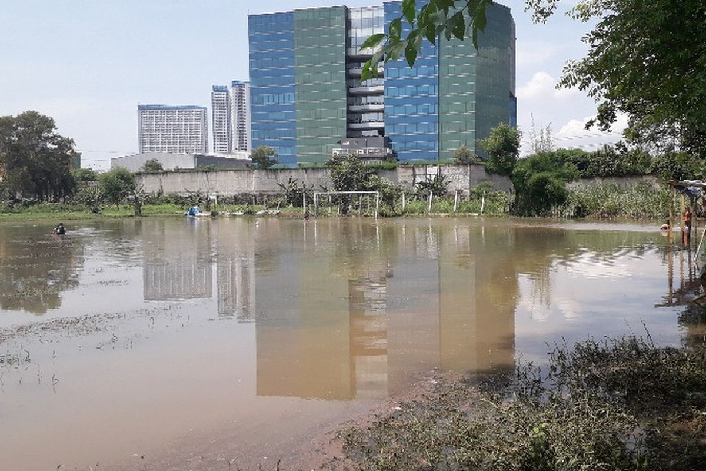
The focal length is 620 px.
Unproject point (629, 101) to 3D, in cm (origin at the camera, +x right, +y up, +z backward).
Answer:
(384, 186, -855)

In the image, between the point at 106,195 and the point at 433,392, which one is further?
the point at 106,195

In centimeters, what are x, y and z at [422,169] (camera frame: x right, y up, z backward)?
(609, 583, -5422)

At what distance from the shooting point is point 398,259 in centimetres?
1978

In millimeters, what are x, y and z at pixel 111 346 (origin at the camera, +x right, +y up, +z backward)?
(-3655, -1678, -9320)

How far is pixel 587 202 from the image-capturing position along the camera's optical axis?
40719 millimetres

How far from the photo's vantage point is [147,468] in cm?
517

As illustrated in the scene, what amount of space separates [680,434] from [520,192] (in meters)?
40.2

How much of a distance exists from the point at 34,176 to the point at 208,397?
63.0 m

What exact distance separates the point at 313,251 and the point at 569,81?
15.4 metres

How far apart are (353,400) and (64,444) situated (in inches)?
114

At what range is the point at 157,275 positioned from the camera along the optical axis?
17.3m

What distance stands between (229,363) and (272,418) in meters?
2.26

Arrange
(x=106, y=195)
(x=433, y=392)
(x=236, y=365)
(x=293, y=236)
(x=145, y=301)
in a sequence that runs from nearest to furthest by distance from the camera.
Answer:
(x=433, y=392) < (x=236, y=365) < (x=145, y=301) < (x=293, y=236) < (x=106, y=195)

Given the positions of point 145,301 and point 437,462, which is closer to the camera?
point 437,462

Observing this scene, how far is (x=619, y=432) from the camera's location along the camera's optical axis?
4961 mm

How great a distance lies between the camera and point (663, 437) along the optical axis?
190 inches

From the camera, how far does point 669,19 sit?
20.0 ft

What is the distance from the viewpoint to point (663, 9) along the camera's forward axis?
5.98m

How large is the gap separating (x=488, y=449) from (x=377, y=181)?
153 feet

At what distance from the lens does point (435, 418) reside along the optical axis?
571cm

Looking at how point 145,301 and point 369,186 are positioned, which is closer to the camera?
point 145,301

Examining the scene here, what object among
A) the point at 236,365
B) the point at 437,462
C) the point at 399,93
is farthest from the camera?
the point at 399,93
